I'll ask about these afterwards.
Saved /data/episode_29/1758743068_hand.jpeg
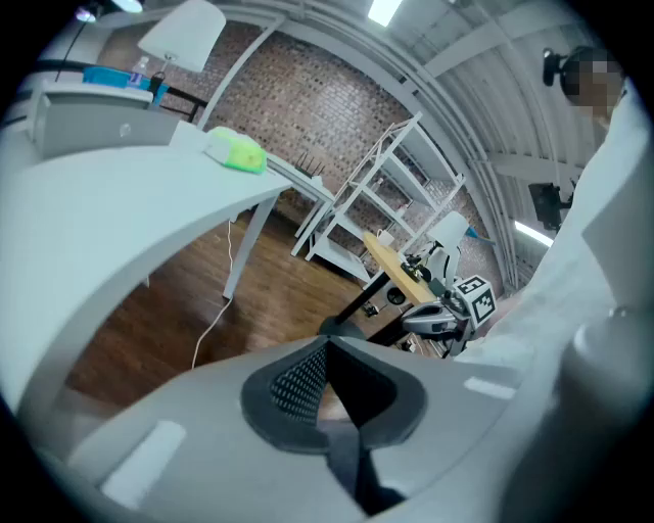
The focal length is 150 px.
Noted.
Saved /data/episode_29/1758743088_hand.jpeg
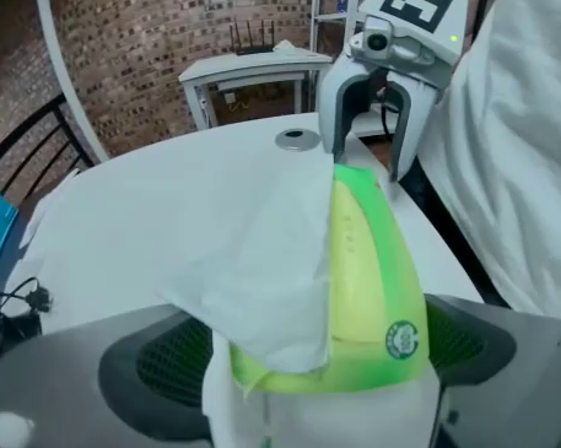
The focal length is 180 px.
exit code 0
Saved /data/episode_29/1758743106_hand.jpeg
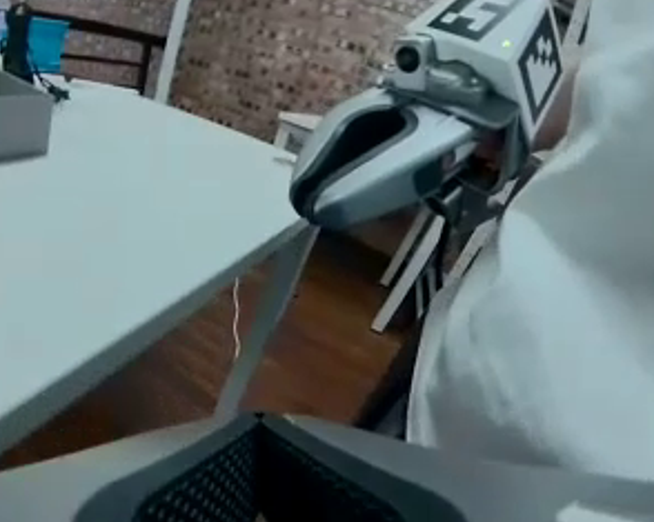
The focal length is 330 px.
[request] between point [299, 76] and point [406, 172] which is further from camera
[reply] Of point [299, 76] and point [406, 172], the one sitting further away is point [299, 76].
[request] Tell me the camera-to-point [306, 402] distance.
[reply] Along the camera's viewing axis, point [306, 402] is 3.5 ft out.
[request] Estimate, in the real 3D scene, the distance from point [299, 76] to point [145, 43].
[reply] From point [299, 76] to point [145, 43] it is 3.5 ft.
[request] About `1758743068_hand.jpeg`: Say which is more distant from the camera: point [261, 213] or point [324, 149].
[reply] Between point [261, 213] and point [324, 149], the one lying at greater depth is point [324, 149].
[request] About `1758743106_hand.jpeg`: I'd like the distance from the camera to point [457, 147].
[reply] Point [457, 147] is at a depth of 0.6 ft.
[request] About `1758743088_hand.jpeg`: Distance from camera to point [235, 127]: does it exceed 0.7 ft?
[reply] Yes.
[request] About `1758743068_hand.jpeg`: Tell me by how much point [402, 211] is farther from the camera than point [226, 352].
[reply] The camera's distance to point [402, 211] is greater than its distance to point [226, 352] by 2.9 ft.
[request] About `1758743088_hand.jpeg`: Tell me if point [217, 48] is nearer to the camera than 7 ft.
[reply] Yes.
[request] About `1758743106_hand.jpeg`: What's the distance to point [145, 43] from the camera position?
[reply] The camera is separated from point [145, 43] by 5.8 ft.
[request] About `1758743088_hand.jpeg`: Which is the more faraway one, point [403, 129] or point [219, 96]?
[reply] In terms of distance to the camera, between point [403, 129] and point [219, 96] the larger belongs to point [219, 96].
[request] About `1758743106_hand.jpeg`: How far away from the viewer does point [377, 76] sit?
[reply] In camera coordinates, point [377, 76] has a depth of 6.0 ft.
